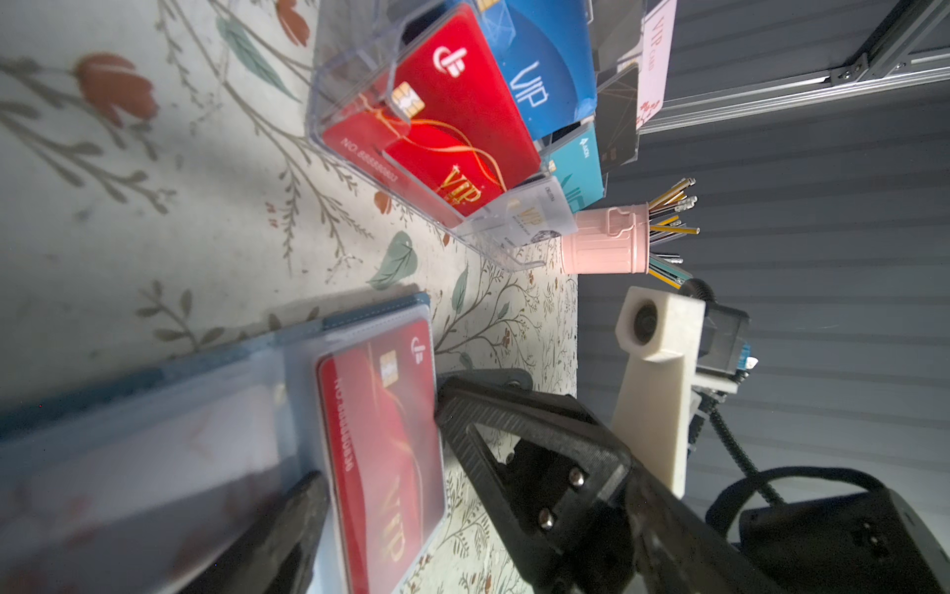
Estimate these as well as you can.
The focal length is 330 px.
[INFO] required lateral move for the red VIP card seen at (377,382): left
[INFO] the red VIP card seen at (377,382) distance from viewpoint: 115 mm
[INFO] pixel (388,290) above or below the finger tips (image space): above
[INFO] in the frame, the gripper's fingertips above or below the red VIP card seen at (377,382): below
